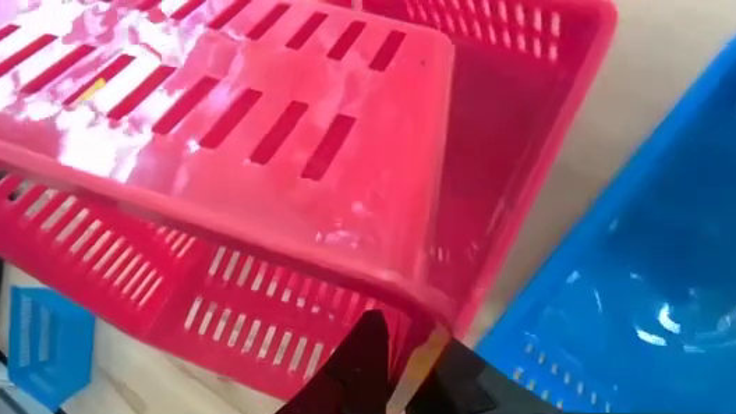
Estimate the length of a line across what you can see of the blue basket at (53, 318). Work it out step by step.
Physical size ≈ 12.2 cm
Edges: (10, 346), (92, 350)
Size in the image = √((92 − 10)² + (350 − 346)²) = 82 px
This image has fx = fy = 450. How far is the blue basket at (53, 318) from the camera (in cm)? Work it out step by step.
Distance from the camera = focal length × physical size ÷ size in the image = 450 × 12.2 ÷ 82 = 67.0 cm
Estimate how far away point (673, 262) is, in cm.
20.2
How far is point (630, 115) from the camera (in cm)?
20.3
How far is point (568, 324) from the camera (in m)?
0.223
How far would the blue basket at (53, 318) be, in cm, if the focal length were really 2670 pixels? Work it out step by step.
Distance from the camera = focal length × physical size ÷ size in the image = 2670 × 12.2 ÷ 82 = 397.2 cm
